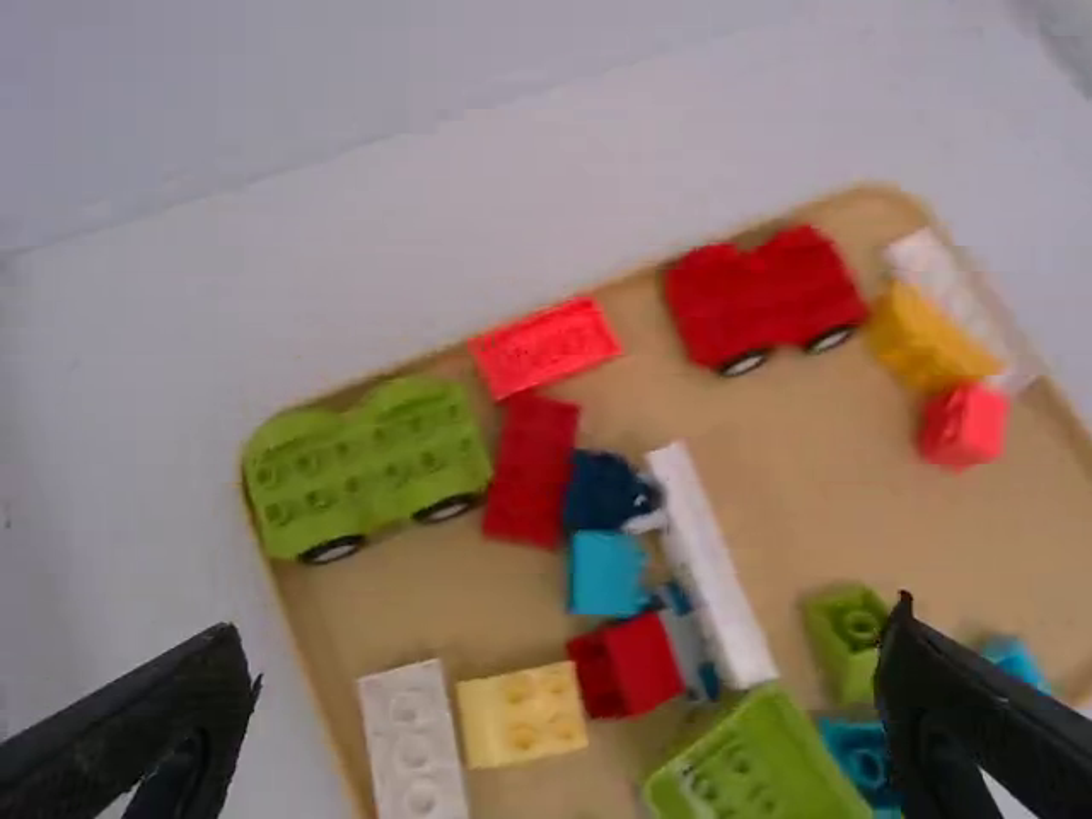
In terms of distance to the camera, between the red cube near [964, 429] and the pale block near [524, 714] the larger belongs to the red cube.
The white block near [412, 751] sits 10.0 inches from the camera.
Out of the red brick near [627, 662] and the slope near [930, 342], closest to the camera is the red brick.
In reality, the pale block near [524, 714] is 1.3 inches wide.
The length of the pale block near [524, 714] is about 1.9 inches.
